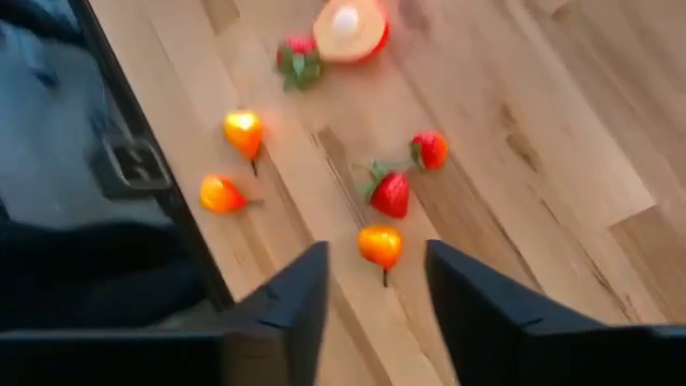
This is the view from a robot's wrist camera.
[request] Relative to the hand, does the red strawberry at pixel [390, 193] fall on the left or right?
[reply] right
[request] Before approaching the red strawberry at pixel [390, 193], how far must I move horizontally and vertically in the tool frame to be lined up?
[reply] You'd move 17 millimeters to the right and 28 millimeters down.
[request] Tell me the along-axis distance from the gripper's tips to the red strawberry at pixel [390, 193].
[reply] Close to 127 millimeters.
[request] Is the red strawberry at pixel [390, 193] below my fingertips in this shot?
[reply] No.
